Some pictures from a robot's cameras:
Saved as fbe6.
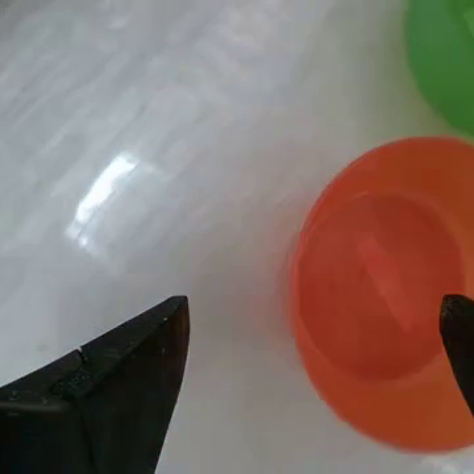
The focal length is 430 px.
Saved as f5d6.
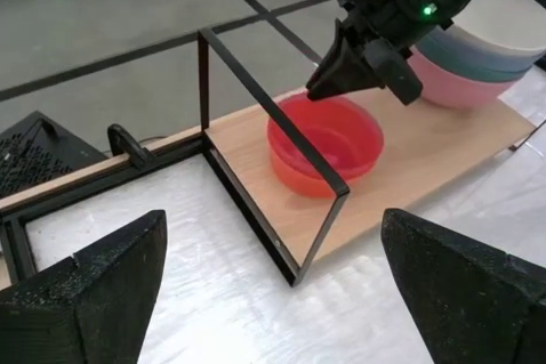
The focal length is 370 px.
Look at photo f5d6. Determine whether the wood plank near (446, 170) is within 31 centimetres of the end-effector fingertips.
nope

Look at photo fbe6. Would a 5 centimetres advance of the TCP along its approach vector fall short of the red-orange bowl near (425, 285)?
yep

